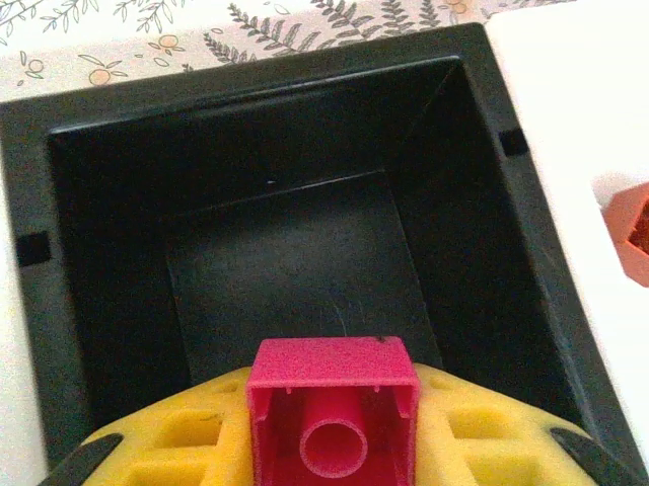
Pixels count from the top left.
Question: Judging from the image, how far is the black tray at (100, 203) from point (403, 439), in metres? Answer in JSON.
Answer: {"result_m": 0.094}

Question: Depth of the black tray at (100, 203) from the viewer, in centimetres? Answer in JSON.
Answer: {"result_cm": 10.5}

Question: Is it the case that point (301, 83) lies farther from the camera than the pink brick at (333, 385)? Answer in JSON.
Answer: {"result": true}

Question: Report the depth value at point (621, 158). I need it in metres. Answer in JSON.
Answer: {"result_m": 0.183}

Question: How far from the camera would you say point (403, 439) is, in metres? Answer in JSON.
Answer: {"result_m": 0.071}

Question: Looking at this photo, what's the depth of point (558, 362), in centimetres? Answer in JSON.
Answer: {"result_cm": 9.1}

